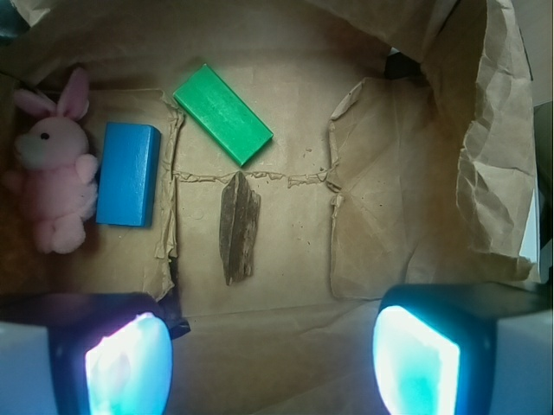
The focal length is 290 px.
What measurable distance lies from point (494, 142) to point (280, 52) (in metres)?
0.138

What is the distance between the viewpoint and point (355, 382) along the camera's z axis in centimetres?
19.4

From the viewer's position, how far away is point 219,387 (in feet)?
0.627

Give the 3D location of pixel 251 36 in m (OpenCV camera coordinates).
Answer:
(-0.008, -0.111, 0.176)

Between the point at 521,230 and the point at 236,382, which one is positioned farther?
the point at 236,382

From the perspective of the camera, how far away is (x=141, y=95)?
0.592 feet

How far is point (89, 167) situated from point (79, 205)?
23 mm

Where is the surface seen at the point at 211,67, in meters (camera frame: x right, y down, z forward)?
(-0.034, -0.095, 0.185)

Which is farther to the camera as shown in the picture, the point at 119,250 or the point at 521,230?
the point at 119,250

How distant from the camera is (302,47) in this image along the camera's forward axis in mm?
183

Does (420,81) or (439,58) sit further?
(420,81)

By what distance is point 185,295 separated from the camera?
0.190 meters

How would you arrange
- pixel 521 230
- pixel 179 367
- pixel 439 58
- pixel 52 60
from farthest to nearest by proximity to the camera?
pixel 179 367 > pixel 52 60 > pixel 439 58 > pixel 521 230

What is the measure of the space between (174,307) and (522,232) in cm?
19.0

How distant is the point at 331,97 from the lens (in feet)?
0.631

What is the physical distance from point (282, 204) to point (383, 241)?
0.248 ft

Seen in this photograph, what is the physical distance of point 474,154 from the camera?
10.4cm

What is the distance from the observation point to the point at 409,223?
196 millimetres

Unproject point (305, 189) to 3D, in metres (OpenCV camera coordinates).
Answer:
(0.028, -0.015, 0.196)

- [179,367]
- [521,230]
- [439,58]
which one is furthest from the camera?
[179,367]

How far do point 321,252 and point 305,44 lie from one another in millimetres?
138

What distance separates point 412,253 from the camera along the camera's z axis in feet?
0.637

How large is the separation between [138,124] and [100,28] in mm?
57
